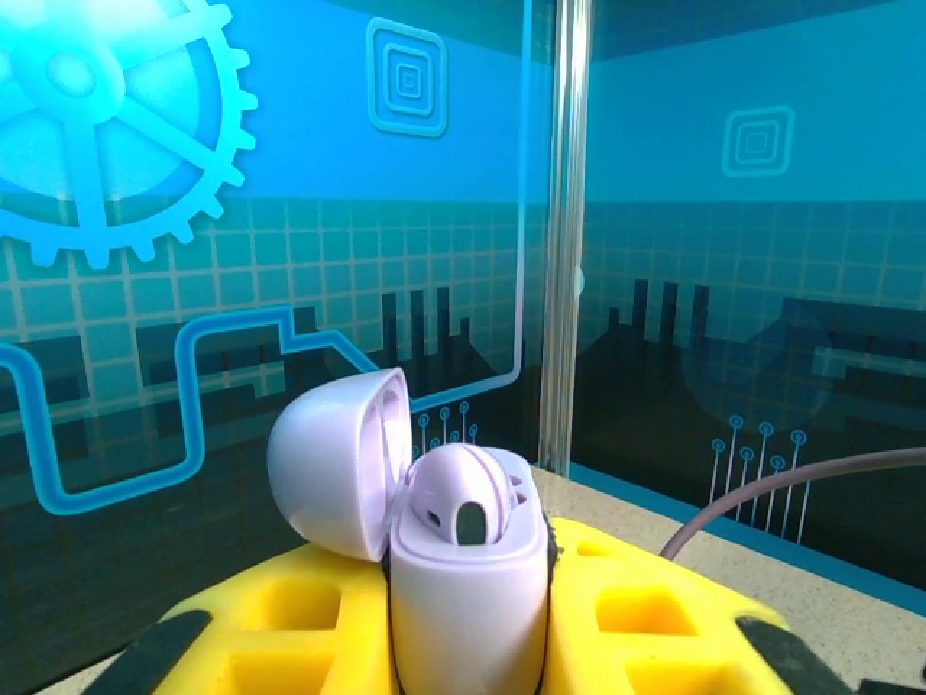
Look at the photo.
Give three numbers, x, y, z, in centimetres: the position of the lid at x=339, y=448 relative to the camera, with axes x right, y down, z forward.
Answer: -1.5, 1.2, 6.7
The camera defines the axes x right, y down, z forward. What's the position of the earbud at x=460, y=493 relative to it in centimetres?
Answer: 0.0, 1.8, 6.8
